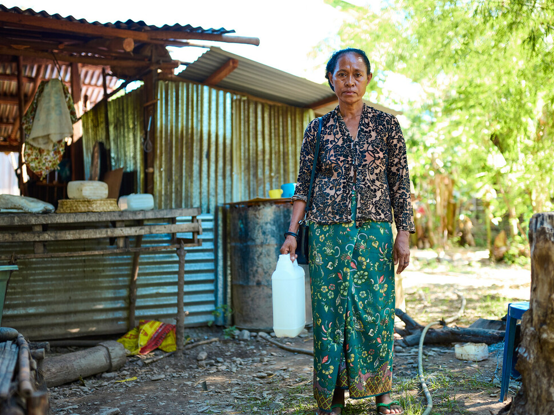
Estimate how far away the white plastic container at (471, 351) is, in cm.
395.9
